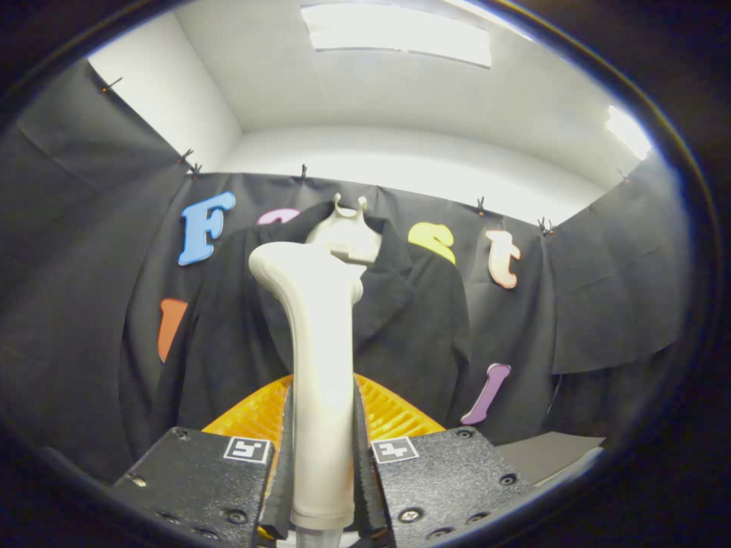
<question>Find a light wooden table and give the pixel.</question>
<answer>light wooden table not found</answer>
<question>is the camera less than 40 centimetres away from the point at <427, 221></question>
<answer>no</answer>
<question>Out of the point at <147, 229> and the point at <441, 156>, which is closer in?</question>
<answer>the point at <147, 229></answer>
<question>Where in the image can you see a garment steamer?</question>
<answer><320, 365></answer>
